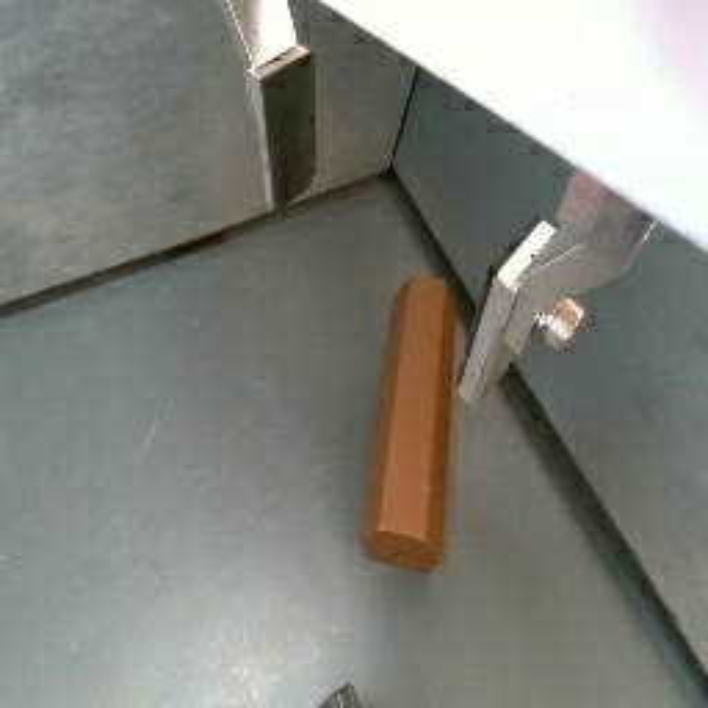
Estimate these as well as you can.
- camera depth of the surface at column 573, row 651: 165 millimeters
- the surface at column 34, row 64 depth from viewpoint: 229 millimeters
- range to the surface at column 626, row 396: 180 millimeters
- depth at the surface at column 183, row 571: 180 millimeters
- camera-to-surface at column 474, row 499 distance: 194 millimeters
